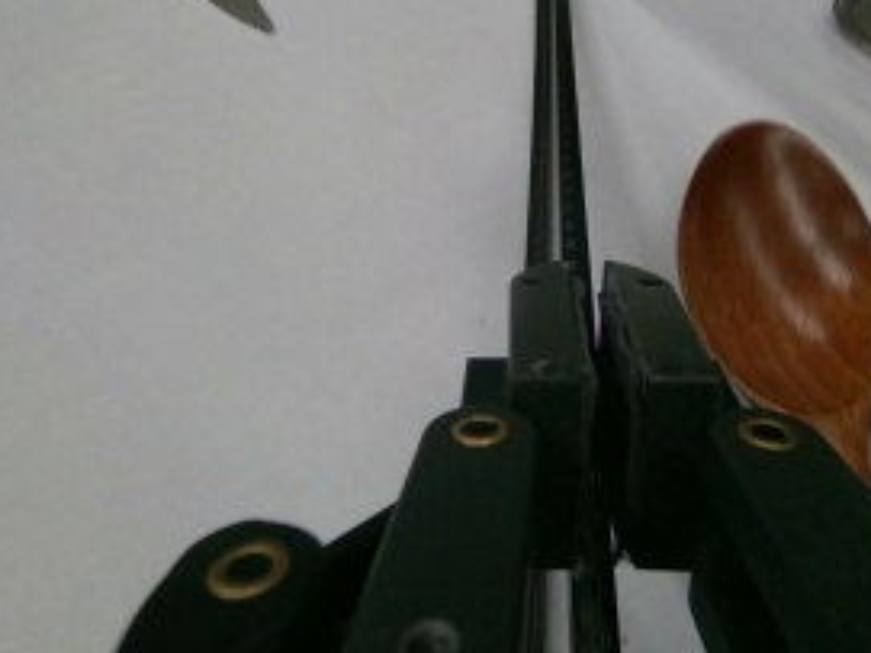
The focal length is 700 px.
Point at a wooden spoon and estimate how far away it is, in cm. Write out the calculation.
Location: (785, 291)
Opposite edges: (717, 140), (869, 445)
Apparent size = sqrt((869 - 717)**2 + (445 - 140)**2) = 341 px
True size ~ 6.9 cm
Depth = focal length * true size / apparent size = 700 * 6.9 / 341 = 14.2 cm
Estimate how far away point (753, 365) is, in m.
0.13
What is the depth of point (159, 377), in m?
0.15
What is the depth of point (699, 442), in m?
0.07
